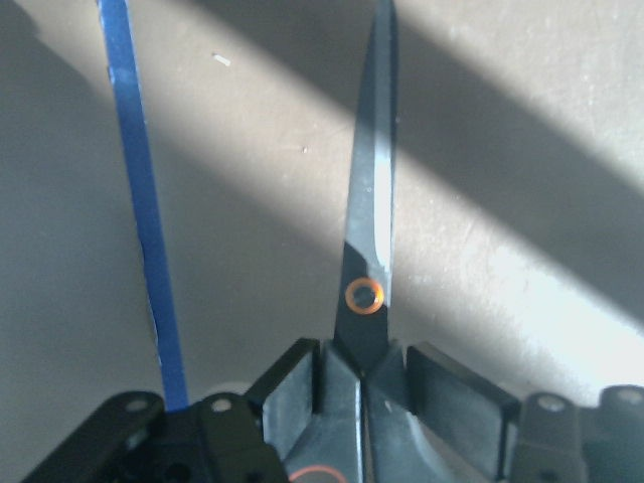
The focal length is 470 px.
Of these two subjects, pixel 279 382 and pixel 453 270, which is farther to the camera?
pixel 453 270

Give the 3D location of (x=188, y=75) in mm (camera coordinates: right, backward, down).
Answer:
(-48, -159, -56)

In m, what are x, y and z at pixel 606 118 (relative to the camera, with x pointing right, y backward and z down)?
(0.088, -0.149, -0.039)

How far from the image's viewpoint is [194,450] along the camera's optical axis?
9.6 cm

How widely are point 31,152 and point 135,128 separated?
0.136ft

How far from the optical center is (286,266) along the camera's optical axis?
6.72 inches

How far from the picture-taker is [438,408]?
0.400ft

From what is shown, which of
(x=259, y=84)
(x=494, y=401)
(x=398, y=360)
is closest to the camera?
(x=494, y=401)

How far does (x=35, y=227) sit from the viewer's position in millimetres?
177

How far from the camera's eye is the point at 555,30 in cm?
14.5

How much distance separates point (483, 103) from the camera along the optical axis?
0.498 ft

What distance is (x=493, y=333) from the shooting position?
16.8 cm

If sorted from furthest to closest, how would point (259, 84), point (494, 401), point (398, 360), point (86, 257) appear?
point (86, 257)
point (259, 84)
point (398, 360)
point (494, 401)

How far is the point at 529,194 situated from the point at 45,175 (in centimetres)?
17.2

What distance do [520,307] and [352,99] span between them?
0.304 feet

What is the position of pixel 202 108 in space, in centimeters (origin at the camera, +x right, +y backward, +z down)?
(-4.4, -16.1, -4.5)

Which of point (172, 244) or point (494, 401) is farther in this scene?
point (172, 244)

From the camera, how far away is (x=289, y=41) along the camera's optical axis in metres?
0.153

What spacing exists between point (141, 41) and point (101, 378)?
130 millimetres

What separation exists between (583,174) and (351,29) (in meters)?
0.089

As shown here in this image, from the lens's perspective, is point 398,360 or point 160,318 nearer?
point 398,360

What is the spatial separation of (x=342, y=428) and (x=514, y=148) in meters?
0.102

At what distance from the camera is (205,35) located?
156 mm
